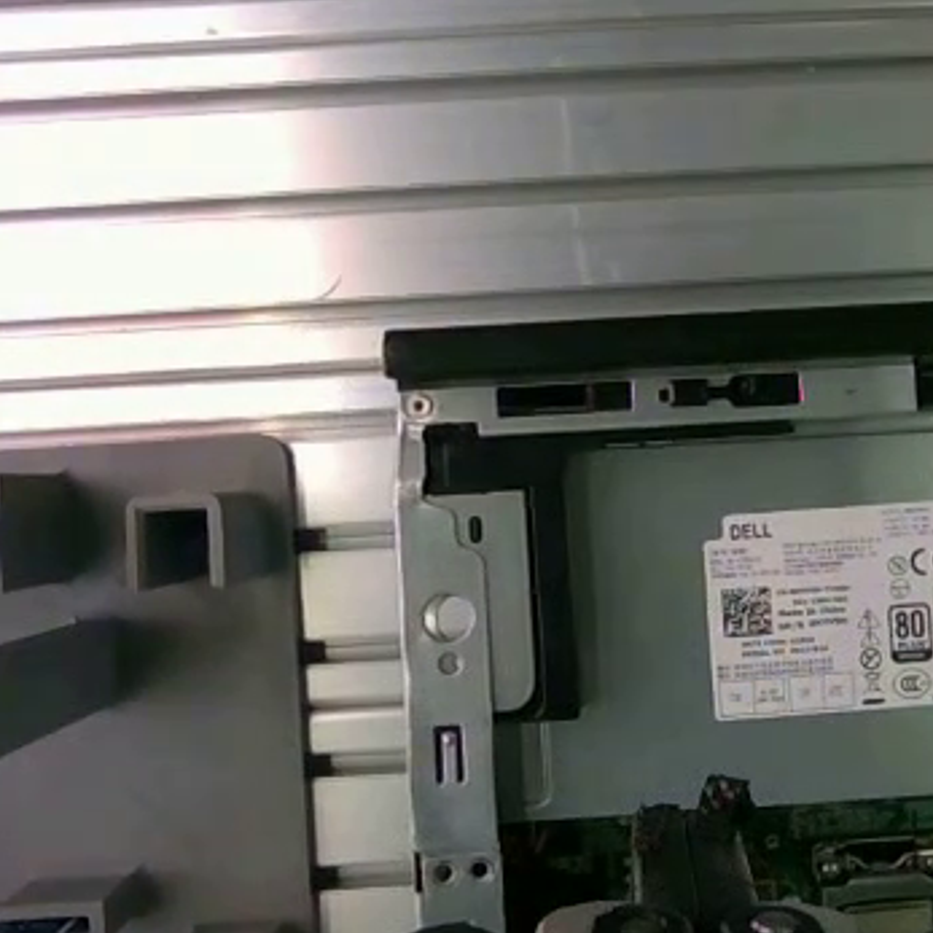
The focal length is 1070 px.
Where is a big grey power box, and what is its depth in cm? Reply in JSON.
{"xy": [837, 614], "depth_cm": 22.1}
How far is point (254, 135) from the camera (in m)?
0.377
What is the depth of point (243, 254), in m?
0.376
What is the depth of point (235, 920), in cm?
36.3
